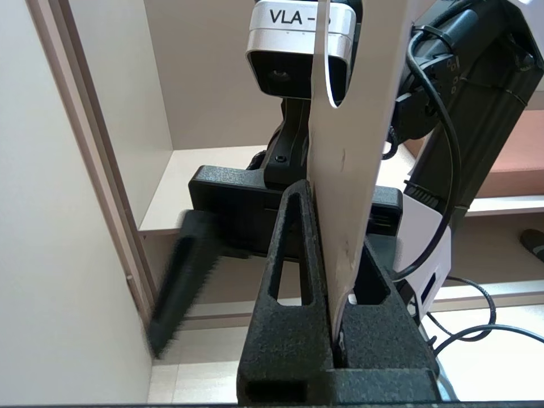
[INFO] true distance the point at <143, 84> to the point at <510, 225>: 128.9 centimeters
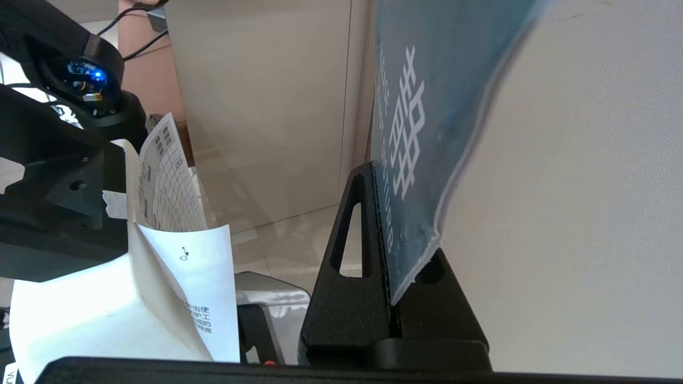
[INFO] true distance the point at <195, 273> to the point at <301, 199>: 90.2 centimeters
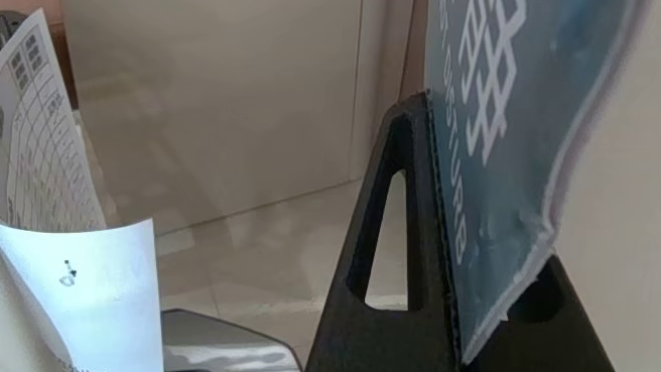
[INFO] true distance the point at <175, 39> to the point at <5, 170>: 61.3 centimeters
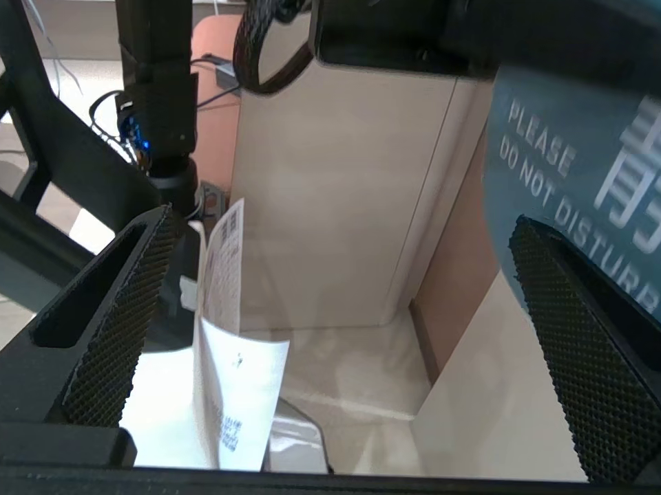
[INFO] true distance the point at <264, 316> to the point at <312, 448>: 42.9 centimeters
